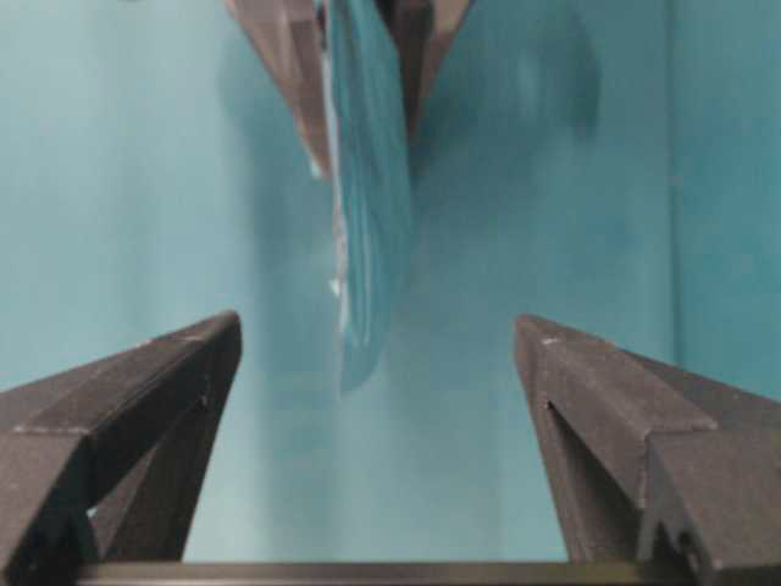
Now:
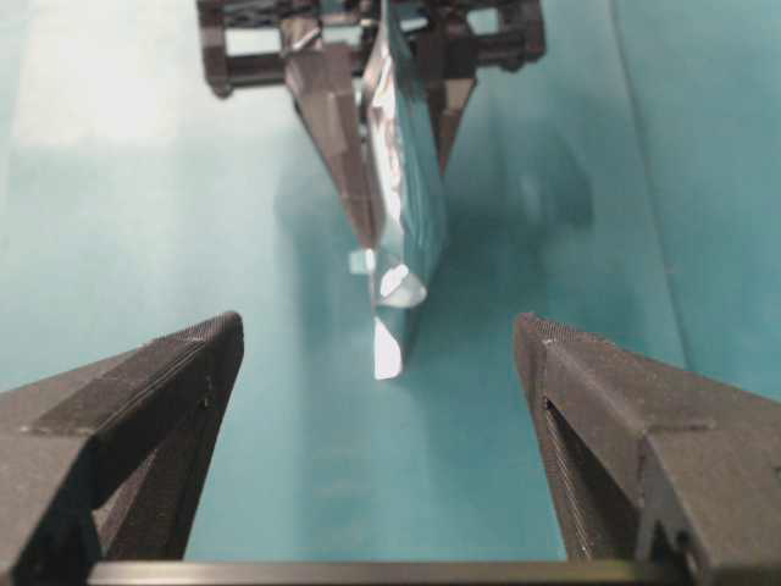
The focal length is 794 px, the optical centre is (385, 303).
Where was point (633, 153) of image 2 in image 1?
[657, 34]
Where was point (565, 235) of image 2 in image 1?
[563, 141]
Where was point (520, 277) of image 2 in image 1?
[507, 192]
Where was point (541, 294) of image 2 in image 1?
[528, 213]
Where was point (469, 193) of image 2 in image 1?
[456, 83]
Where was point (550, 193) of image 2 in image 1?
[552, 86]
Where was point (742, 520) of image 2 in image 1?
on the gripper
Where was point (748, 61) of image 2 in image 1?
out of view
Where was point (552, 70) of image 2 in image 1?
out of view
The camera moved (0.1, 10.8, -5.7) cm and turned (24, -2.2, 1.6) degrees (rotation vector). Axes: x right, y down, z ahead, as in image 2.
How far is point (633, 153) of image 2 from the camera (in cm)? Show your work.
In image 1: (657, 34)
Lens distortion: small
With the camera's turn undone = (657, 34) rotated by (-24, 2.2, -1.6) degrees = (674, 368)
Shift in y = 368 - 153 = 215 px
Pixels from centre = 368 - 303 = 65 px
Depth = (focal length * move down - pixels from centre * move ahead) / shift = (794 * 10.8 - 65 * (-5.7)) / 215 = (8575.2 - (-370.5)) / 215 = 8945.7 / 215 = 41.6 cm
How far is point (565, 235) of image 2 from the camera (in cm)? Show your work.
In image 1: (563, 141)
Lens distortion: small
With the camera's turn undone = (563, 141) rotated by (-24, 2.2, -1.6) degrees = (596, 473)
Shift in y = 473 - 235 = 238 px
Pixels from centre = 473 - 303 = 170 px
Depth = (focal length * move down - pixels from centre * move ahead) / shift = (794 * 10.8 - 170 * (-5.7)) / 238 = (8575.2 - (-969)) / 238 = 9544.2 / 238 = 40.1 cm
